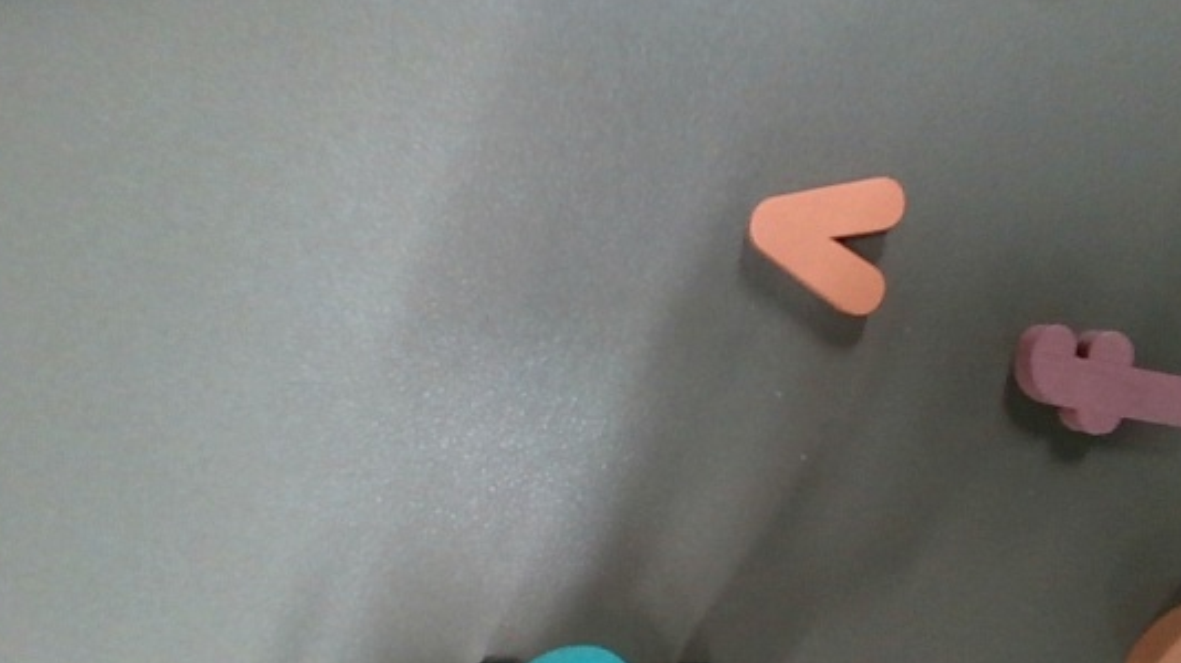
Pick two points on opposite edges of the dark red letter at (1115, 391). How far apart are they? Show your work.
Real span ≈ 1.6 cm
Edge pixels: (1111, 431), (1123, 335)
Span in pixels = sqrt((1123 - 1111)^2 + (431 - 335)^2) = 97 px
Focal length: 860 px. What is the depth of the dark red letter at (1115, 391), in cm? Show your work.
Distance = focal length * real span / span in pixels = 860 * 1.6 / 97 = 14.2 cm
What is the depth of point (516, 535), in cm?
15.4
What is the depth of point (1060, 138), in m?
0.15
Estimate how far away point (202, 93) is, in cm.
15.0
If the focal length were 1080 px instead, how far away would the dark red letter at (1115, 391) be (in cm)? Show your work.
Distance = focal length * real span / span in pixels = 1080 * 1.6 / 97 = 17.8 cm
